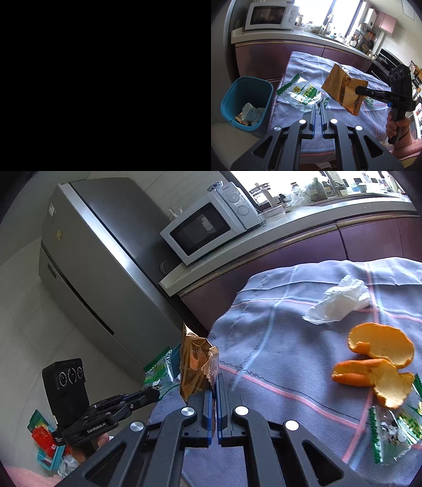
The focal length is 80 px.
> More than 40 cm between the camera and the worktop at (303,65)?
no
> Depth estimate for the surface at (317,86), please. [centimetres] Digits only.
25.0
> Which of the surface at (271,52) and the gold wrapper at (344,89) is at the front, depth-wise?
gold wrapper at (344,89)
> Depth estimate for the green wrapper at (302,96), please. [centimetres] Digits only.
12.6
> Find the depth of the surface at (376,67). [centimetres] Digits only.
138.1
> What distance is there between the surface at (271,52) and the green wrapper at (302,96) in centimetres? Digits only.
49.2
